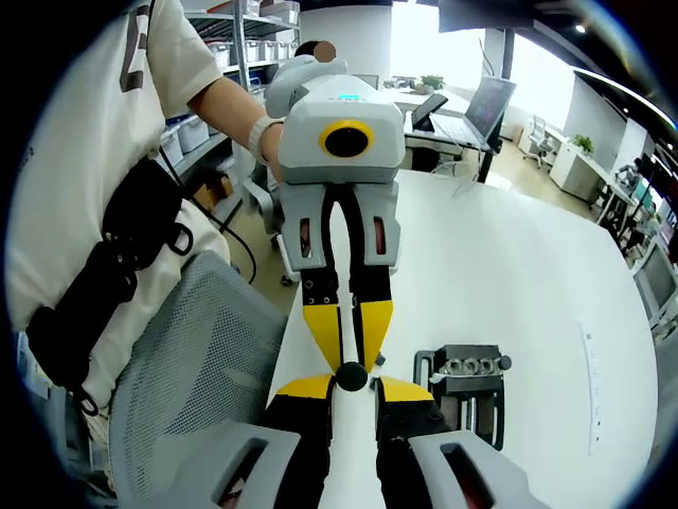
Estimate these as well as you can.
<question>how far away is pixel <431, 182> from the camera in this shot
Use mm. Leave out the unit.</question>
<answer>556</answer>
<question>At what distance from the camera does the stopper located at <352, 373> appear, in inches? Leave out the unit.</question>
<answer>4.6</answer>
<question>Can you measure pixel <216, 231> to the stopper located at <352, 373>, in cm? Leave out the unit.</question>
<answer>26.8</answer>
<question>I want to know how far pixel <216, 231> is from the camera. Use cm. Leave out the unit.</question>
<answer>27.1</answer>
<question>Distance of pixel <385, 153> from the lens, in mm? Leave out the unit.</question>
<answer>112</answer>
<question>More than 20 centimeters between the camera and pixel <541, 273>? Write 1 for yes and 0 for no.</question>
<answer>1</answer>
